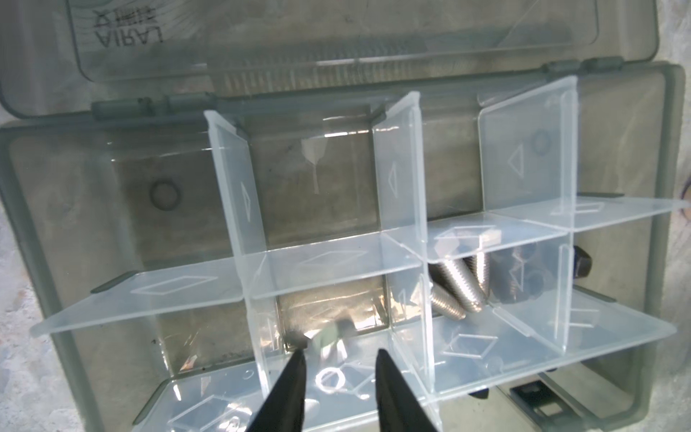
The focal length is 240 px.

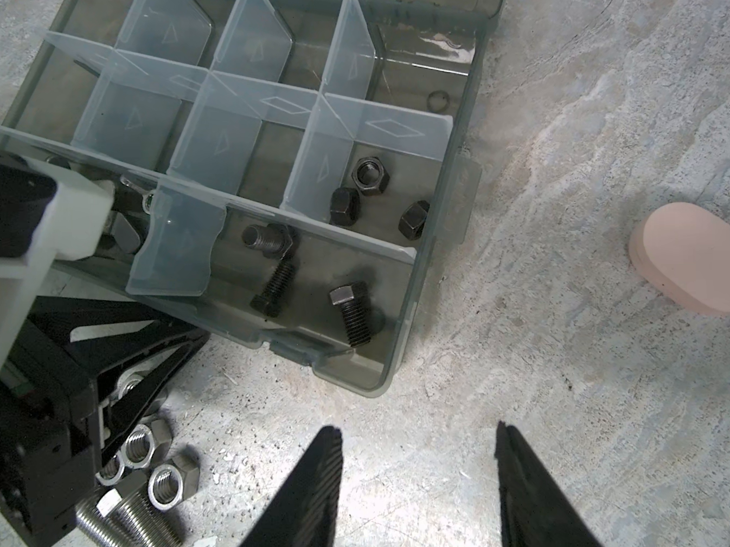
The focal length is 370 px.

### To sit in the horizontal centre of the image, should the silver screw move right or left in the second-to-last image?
left

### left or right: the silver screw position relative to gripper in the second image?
left

